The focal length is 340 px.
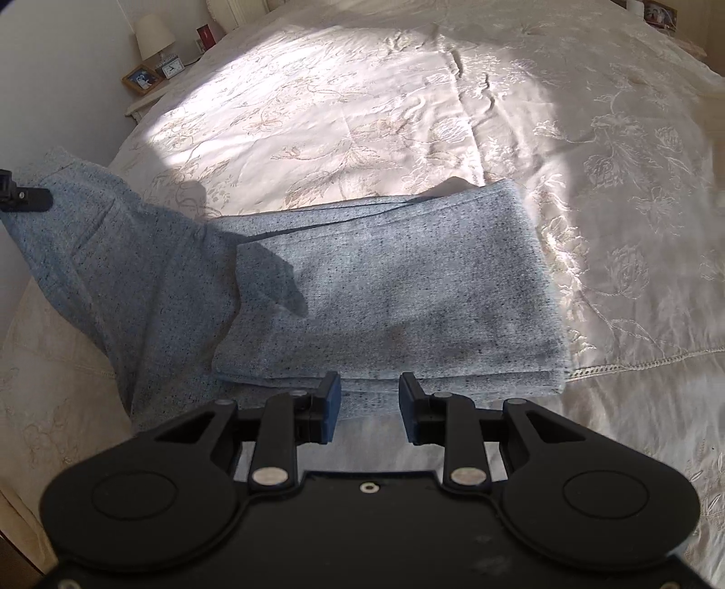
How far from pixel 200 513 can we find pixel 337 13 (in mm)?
1320

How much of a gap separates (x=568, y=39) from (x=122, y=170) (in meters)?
1.149

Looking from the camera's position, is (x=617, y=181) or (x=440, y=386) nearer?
(x=440, y=386)

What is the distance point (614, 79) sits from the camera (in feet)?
1.446

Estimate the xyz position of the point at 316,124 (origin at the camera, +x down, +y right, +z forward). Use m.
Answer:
(-0.276, -0.090, 0.478)

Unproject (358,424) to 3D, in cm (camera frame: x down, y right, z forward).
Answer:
(9.5, -1.2, 25.0)

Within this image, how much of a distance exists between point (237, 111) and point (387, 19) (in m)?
0.591

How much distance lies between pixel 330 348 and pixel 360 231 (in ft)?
0.420

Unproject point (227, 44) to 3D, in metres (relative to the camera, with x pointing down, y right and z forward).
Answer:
(-1.040, -0.593, 0.994)

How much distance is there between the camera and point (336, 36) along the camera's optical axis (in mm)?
741

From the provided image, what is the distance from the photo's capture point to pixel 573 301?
0.900ft

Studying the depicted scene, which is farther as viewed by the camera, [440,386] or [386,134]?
[386,134]

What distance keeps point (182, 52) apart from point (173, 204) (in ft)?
5.116

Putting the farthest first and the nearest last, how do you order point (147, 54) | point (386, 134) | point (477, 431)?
point (147, 54)
point (386, 134)
point (477, 431)

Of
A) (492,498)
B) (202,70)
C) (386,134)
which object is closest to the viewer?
(492,498)

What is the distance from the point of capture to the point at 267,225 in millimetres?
365

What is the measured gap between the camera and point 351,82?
1.784 ft

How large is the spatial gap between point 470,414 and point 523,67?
682 mm

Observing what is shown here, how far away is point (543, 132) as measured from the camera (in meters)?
0.388

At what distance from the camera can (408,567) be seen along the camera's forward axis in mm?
38

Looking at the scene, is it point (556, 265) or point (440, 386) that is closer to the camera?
point (440, 386)

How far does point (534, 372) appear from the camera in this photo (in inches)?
9.43

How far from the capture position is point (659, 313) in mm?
250
